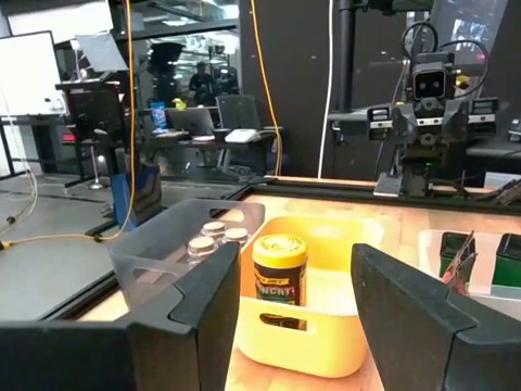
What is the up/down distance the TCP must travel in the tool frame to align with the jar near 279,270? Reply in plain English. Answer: Nudge it 10.4 cm down.
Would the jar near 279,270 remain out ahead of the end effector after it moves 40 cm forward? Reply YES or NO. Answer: NO
